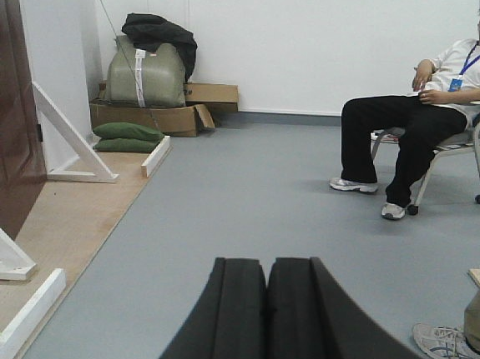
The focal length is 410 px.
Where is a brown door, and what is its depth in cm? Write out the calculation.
Location: (17, 117)
Edge pixels: (23, 28), (23, 224)
Size in pixels = 224 - 28 = 196 px
Real size ≈ 100.2 cm
Depth = focal length · real size / size in pixels = 410 · 100.2 / 196 = 209.6 cm
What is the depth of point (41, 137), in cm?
233.8
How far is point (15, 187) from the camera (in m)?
1.872
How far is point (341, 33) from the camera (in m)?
3.644
